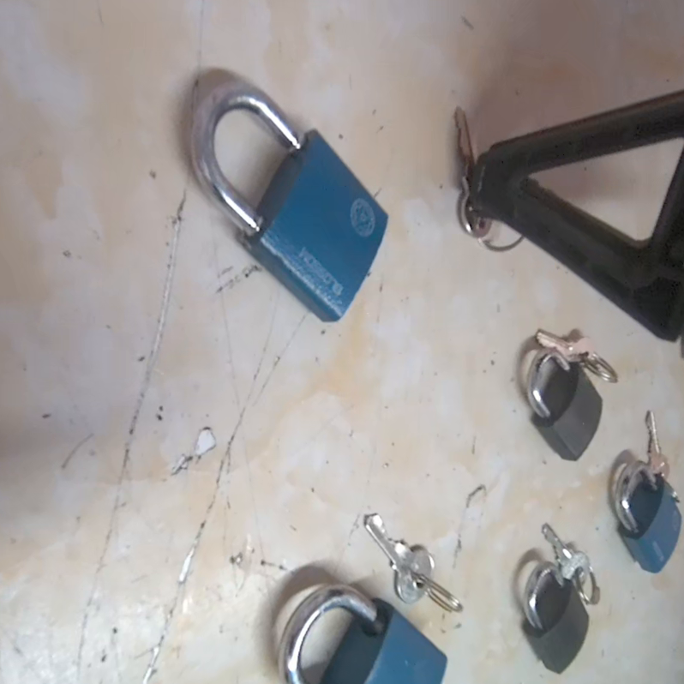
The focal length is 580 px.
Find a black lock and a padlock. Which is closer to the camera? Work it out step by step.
Black lock: at (561, 392), depth: about 25.1 cm
Padlock: at (315, 231), depth: about 16.0 cm
Depths: 16.0 < 25.1
Closer: padlock
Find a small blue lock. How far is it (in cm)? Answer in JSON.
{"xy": [640, 492], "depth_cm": 31.1}
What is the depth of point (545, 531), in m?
0.267
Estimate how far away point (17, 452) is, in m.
0.134
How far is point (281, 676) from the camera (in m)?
0.184
